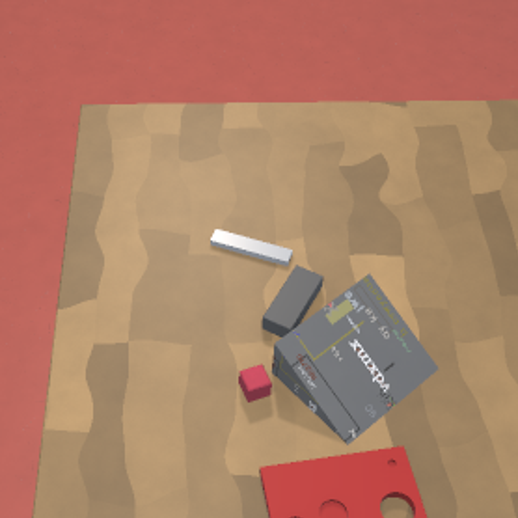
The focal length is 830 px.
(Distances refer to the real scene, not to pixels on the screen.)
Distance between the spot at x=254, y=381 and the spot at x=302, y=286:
143 millimetres
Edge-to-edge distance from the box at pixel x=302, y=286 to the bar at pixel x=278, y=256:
18 millimetres
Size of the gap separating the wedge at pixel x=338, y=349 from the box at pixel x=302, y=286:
17 millimetres
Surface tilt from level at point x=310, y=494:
0 degrees
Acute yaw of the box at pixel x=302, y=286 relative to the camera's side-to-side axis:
63 degrees
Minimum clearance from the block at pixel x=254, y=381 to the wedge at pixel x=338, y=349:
13 millimetres
